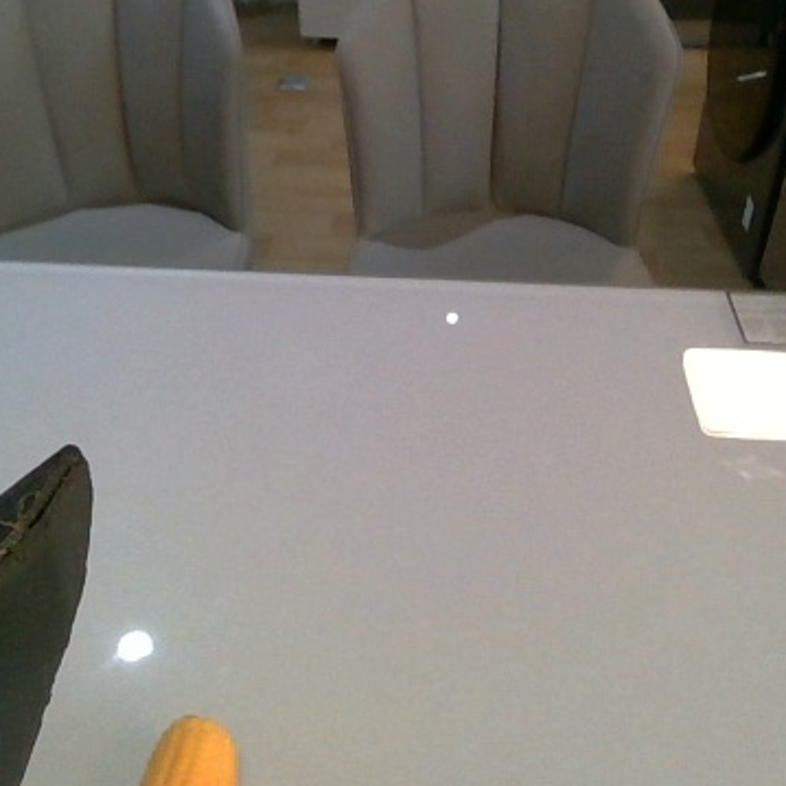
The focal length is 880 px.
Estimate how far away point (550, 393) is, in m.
0.659
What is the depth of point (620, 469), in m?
0.593
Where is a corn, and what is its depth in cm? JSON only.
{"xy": [193, 769], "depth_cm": 37.0}
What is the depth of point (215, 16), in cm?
112.7
